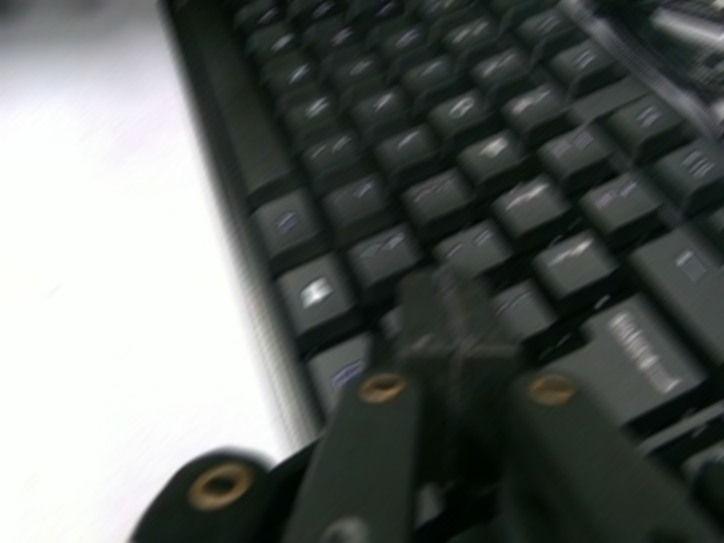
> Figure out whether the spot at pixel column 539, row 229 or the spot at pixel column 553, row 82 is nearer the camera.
the spot at pixel column 539, row 229
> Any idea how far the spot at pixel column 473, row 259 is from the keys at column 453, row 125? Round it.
4cm
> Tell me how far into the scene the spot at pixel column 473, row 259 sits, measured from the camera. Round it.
12cm
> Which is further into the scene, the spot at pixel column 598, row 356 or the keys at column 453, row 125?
the keys at column 453, row 125
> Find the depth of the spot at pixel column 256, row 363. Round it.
13cm
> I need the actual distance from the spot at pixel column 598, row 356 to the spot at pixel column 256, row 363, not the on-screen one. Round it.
8cm
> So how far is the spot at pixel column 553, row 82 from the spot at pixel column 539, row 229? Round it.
5cm
